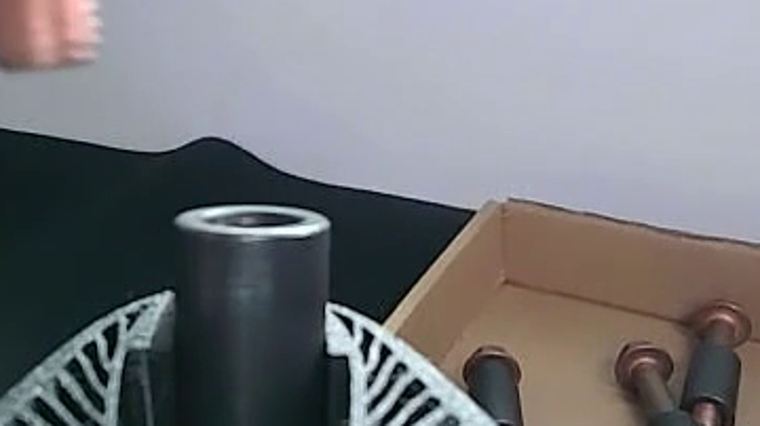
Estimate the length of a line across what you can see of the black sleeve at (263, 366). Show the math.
Actual span ≈ 2.2 cm
Endpoints: (174, 366), (345, 366)
Span in the image = 345 − 174 = 171 px
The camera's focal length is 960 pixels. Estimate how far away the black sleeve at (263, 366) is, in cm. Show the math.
Distance from the camera = focal length × actual span / span in the image = 960 × 2.2 / 171 = 12.4 cm
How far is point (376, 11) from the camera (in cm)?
48.5
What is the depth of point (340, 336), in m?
0.127
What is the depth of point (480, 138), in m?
0.481
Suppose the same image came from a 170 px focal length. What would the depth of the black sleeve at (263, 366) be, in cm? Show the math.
Distance from the camera = focal length × actual span / span in the image = 170 × 2.2 / 171 = 2.2 cm
